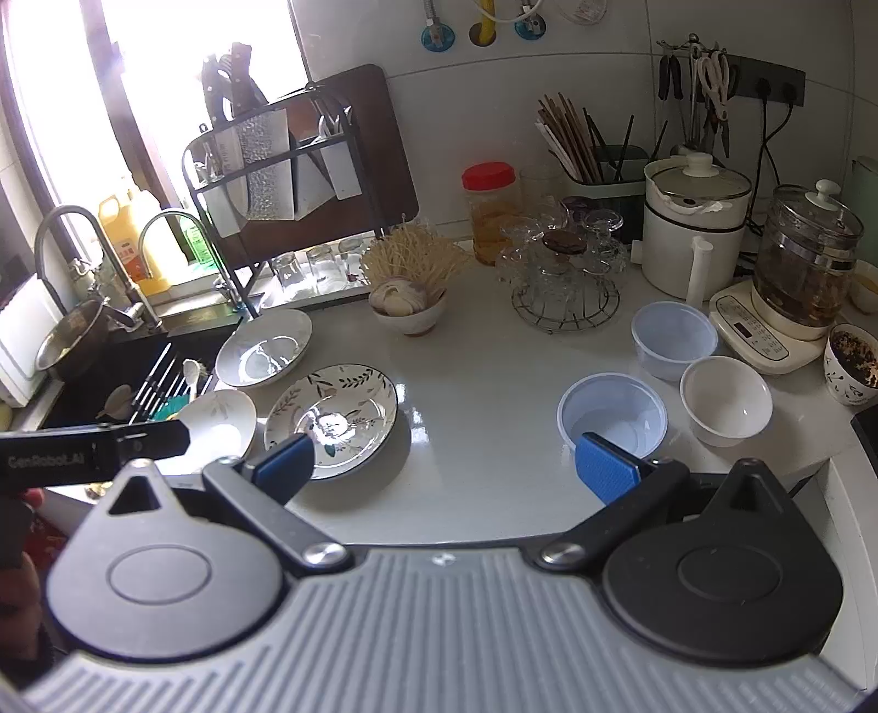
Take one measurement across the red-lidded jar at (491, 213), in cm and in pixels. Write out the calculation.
Physical size ≈ 8.8 cm
Edges: (470, 217), (519, 208)
Size in pixels = √((519 − 470)² + (217 − 208)²) = 50 px
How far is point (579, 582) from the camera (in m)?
0.048
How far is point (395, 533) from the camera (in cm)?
38.5
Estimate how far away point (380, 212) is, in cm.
64.0
